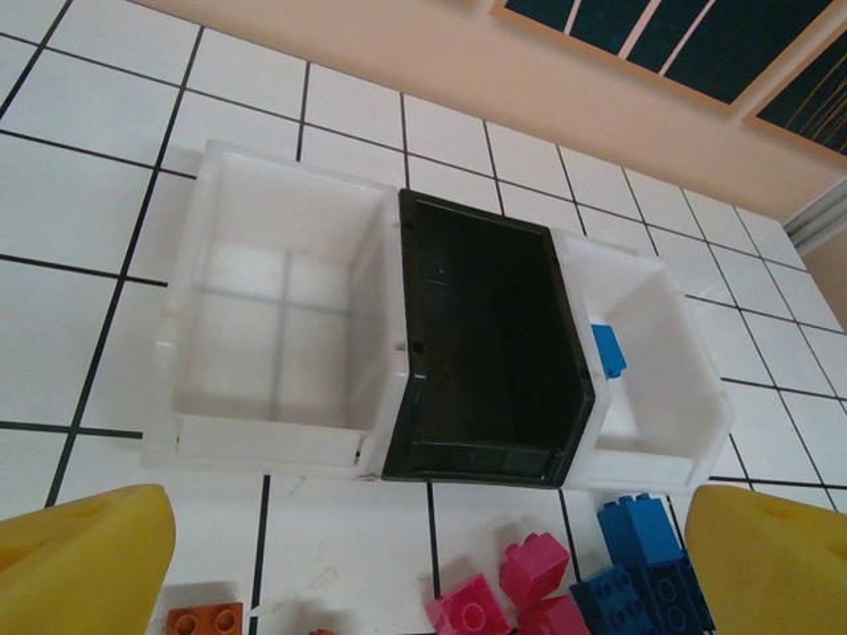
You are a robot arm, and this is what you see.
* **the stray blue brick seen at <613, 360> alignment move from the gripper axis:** 147 millimeters to the right / 137 millimeters down.
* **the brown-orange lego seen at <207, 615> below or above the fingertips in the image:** Below.
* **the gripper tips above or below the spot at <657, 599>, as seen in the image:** Above.
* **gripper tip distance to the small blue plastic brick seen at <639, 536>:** 294 millimeters.
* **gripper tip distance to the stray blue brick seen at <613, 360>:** 347 millimeters.
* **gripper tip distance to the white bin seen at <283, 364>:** 255 millimeters.
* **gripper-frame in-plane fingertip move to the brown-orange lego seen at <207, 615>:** 97 millimeters to the left / 149 millimeters down.
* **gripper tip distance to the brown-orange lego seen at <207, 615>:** 194 millimeters.
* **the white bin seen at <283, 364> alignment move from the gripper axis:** 90 millimeters to the left / 101 millimeters down.
